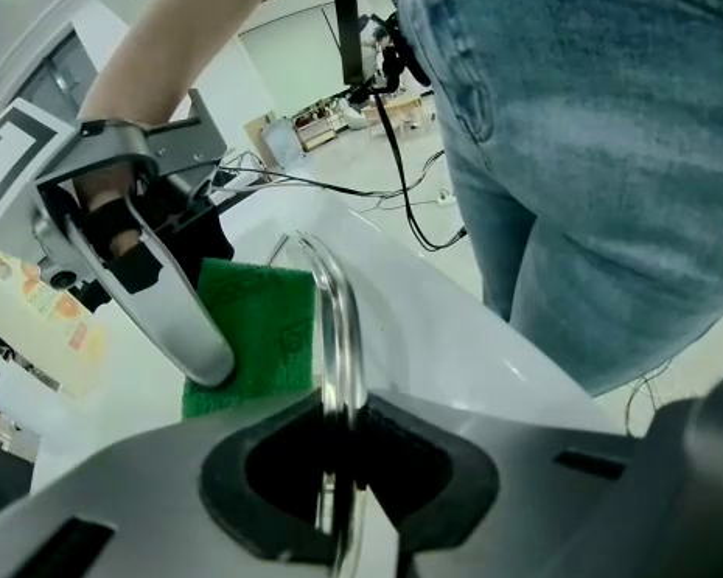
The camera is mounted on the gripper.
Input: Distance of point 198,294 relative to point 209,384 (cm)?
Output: Best guess: 4.8 centimetres.
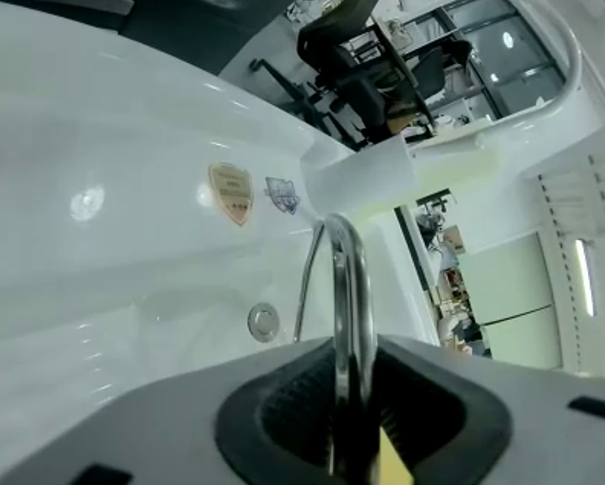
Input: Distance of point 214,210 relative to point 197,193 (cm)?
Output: Best guess: 1.6 centimetres.
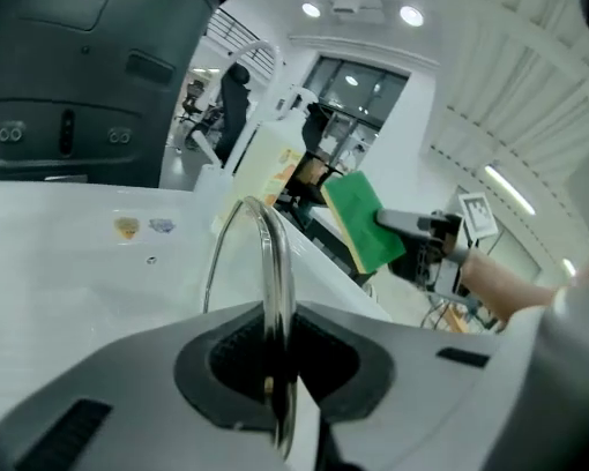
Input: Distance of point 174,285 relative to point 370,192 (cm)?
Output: Best guess: 37.6 centimetres.
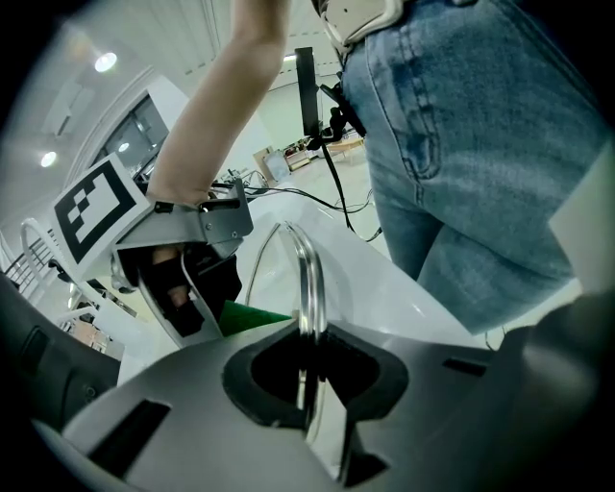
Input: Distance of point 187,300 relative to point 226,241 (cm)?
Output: Best guess: 5.5 centimetres.
